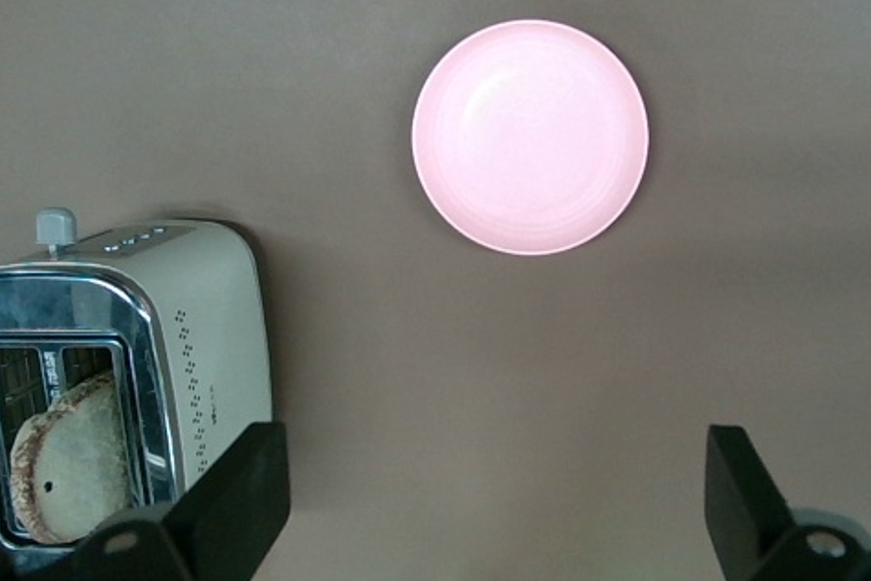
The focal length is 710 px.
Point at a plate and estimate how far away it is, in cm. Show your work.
Location: (529, 118)
Opposite edges: (413, 137), (648, 137)
Size in the image = 648 − 413 = 235 px
Real size ≈ 20.1 cm
Distance from the camera = focal length × real size ÷ size in the image = 710 × 20.1 ÷ 235 = 60.7 cm
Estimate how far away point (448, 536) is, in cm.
69.5
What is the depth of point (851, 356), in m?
0.650
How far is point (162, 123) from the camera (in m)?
0.634
